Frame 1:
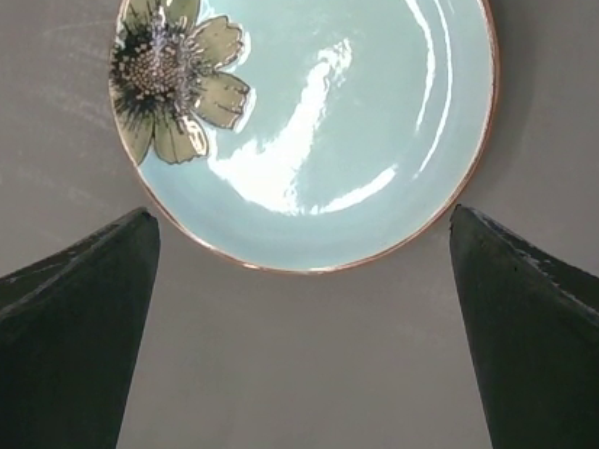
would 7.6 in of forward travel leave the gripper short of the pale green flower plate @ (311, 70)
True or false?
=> false
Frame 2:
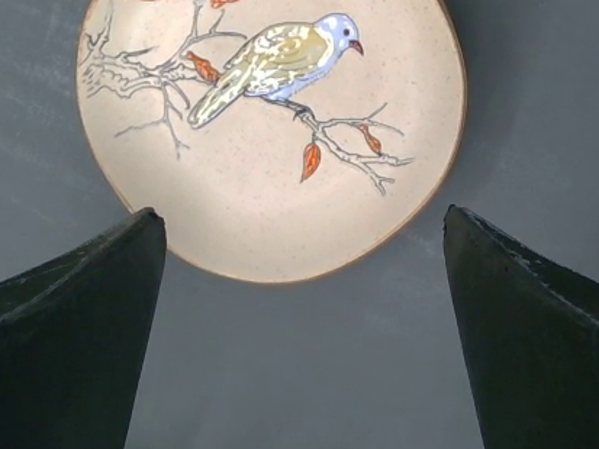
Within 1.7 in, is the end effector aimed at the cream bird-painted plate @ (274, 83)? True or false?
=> false
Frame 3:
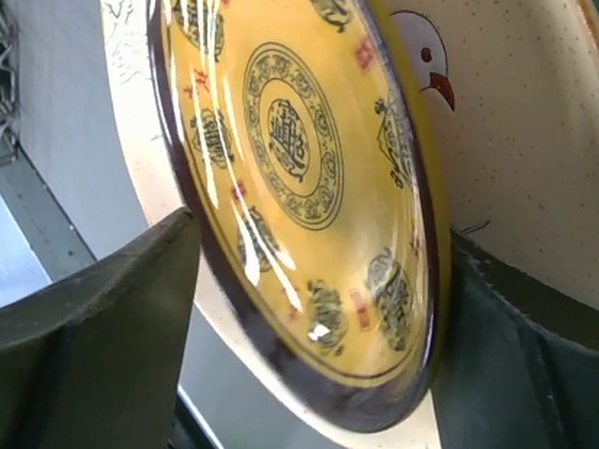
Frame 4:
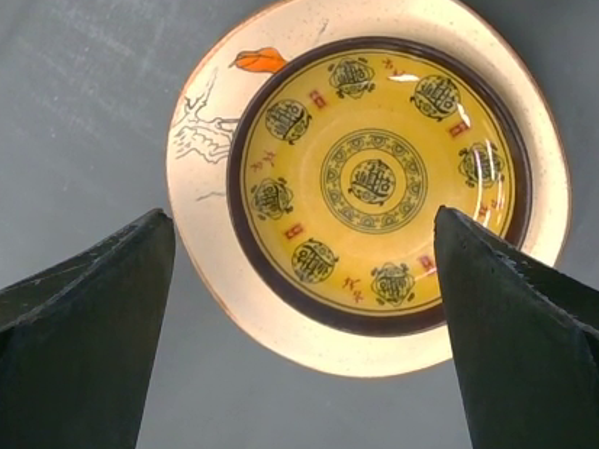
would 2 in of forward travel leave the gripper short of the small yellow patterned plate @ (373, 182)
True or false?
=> true
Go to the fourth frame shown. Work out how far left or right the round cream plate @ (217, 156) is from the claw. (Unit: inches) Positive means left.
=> 2.0
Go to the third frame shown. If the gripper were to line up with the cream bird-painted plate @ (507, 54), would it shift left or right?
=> right
